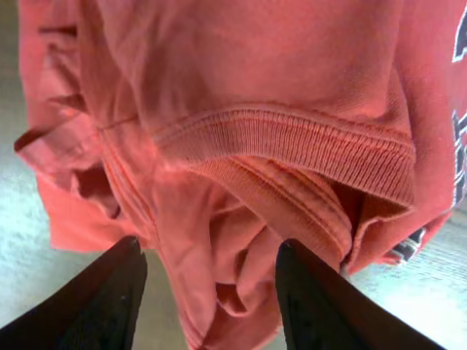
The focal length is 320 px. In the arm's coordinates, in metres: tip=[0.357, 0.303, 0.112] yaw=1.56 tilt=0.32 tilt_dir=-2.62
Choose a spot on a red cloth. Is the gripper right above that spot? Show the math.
Red cloth: pixel (245, 122)
Going straight down, the gripper lands at: (229, 228)
Gap right in the picture ≈ 0.009 m
Gap up in the picture ≈ 0.050 m
Picture right, in the arm's axes = (cos(yaw), sin(yaw)) = (cos(1.56), sin(1.56)) = (0.011, 1.000)
Picture up, in the arm's axes = (-sin(yaw), cos(yaw)) = (-1.000, 0.011)
Move = gap right × picture right + gap up × picture up = 0.009 × (0.011, 1.000) + 0.050 × (-1.000, 0.011) = (-0.050, 0.010) m
New position = tip + move = (0.357, 0.303) + (-0.050, 0.010) = (0.307, 0.313) m
Distance to move = √((-0.050)² + 0.010²) = 0.051 m
Lined up (within 0.02 m)? 0.051 ≥ 0.02, so no
